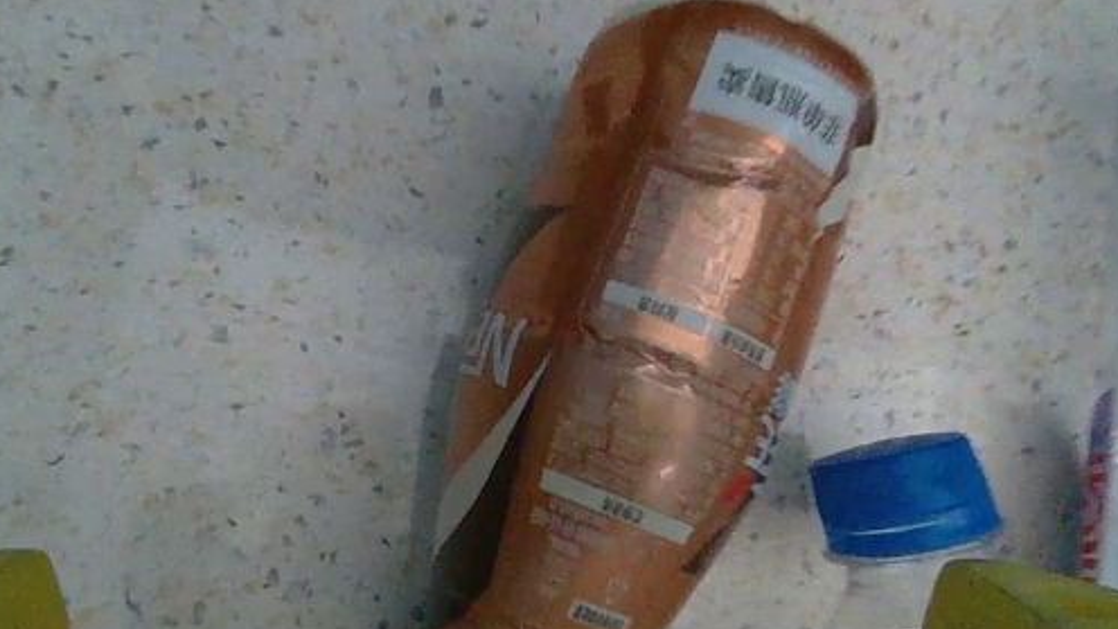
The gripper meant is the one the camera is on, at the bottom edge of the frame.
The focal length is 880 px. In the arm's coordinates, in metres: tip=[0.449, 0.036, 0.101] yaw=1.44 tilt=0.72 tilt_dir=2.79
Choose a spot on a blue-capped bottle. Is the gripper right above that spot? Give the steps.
Blue-capped bottle: at (909, 506)
Where the gripper would land: (426, 554)
Error right in the picture ≈ 0.083 m
Error up in the picture ≈ 0.009 m
Picture right, in the arm's axes = (cos(yaw), sin(yaw)) = (cos(1.44), sin(1.44)) = (0.130, 0.991)
Picture up, in the arm's axes = (-sin(yaw), cos(yaw)) = (-0.991, 0.130)
Move = error right · picture right + error up · picture up = 0.083 · (0.130, 0.991) + 0.009 · (-0.991, 0.130) = (0.002, 0.083) m
Goal = tip + move = (0.449, 0.036) + (0.002, 0.083) = (0.451, 0.119) m
Length of the move = √(0.002² + 0.083²) = 0.083 m
Lined up (within 0.02 m)? 0.083 ≥ 0.02, so no
